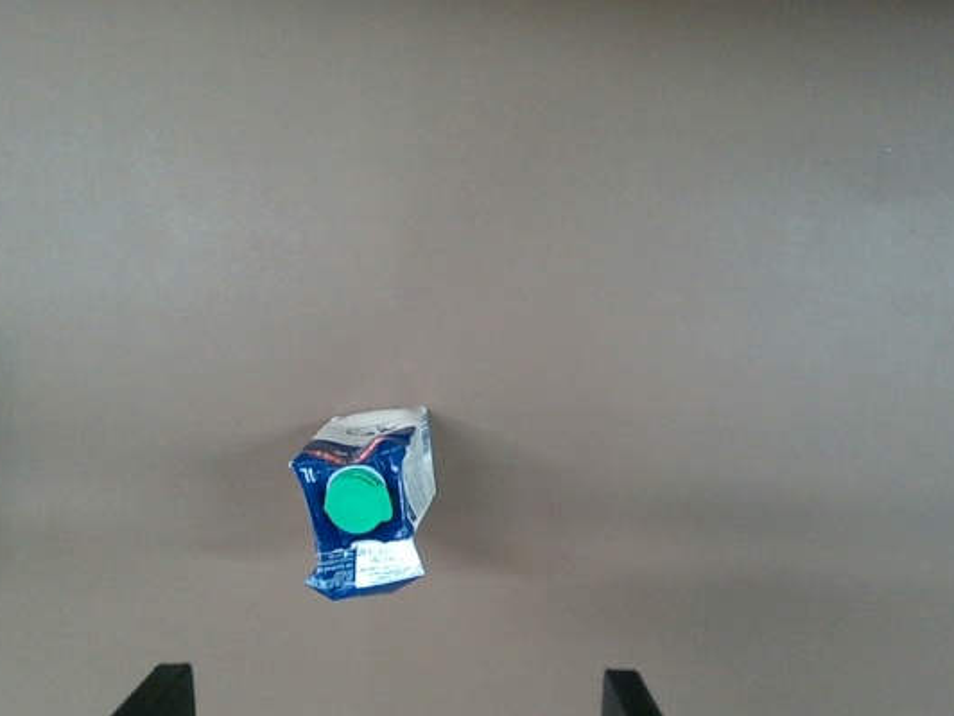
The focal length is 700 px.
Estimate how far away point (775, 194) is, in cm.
51.8
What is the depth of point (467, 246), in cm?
52.5
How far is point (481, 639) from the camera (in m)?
0.570
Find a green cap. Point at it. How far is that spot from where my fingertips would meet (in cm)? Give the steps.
Where the fingertips would meet: at (405, 686), depth ≈ 16.4 cm
Green cap: at (357, 503), depth ≈ 34.8 cm
Forward = object depth - fingertip depth = 34.8 - 16.4 = 18.4 cm
Right of the fingertips ≈ -3.6 cm
Down from the fingertips ≈ -2.5 cm
Straight-line distance = √(forward² + right² + down²) = √(18.4² + (-3.6)² + (-2.5)²) = 18.9 cm
